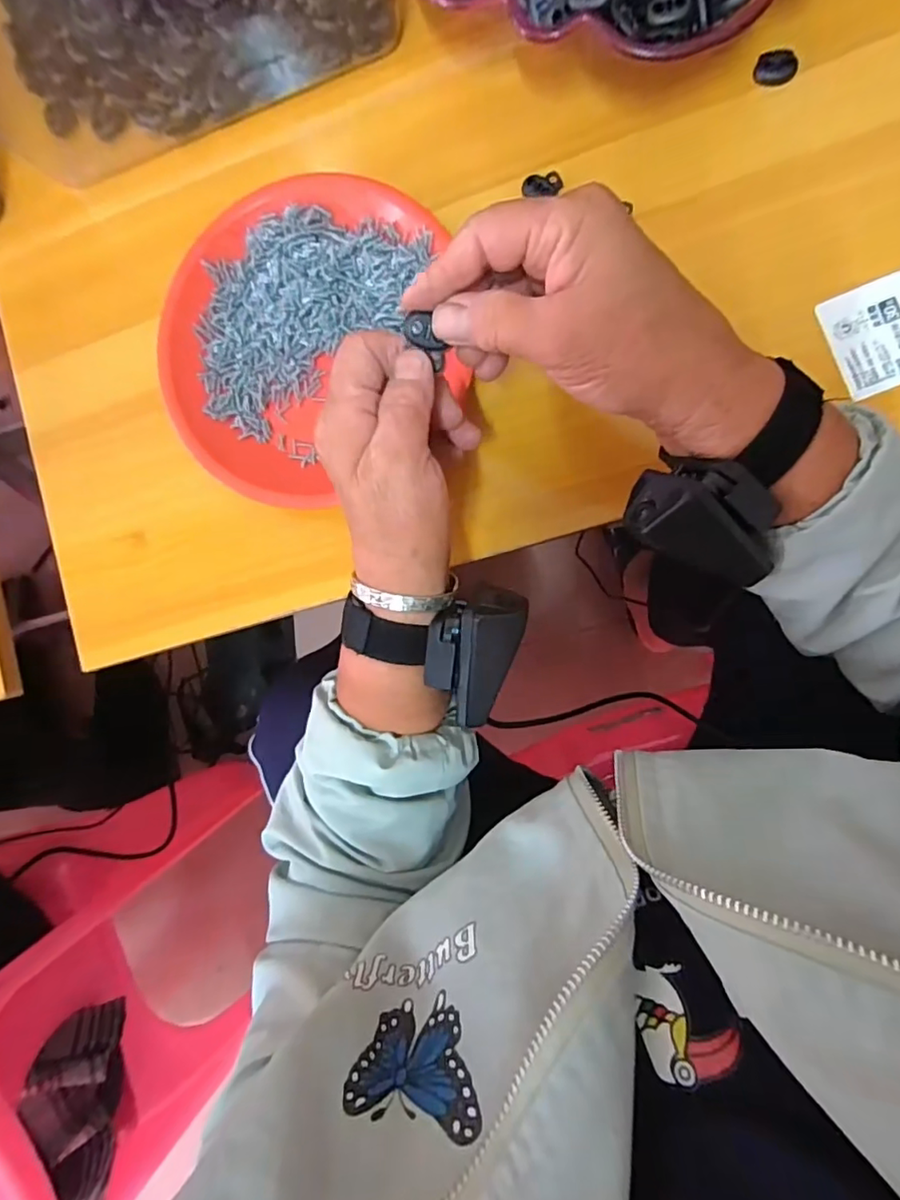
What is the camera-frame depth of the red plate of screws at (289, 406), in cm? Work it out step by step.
Opposite edges: (355, 175), (219, 480)
Physical size across the view ~ 20.7 cm
Size in pixels = sqrt((355 - 219)**2 + (480 - 175)**2) = 334 px
Focal length ~ 550 px
Depth = focal length * physical size / size in pixels = 550 * 20.7 / 334 = 34.1 cm
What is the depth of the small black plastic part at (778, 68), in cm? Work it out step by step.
Opposite edges: (753, 68), (798, 68)
Physical size across the view ~ 2.6 cm
Size in pixels = 798 - 753 = 45 px
Depth = focal length * physical size / size in pixels = 550 * 2.6 / 45 = 31.8 cm
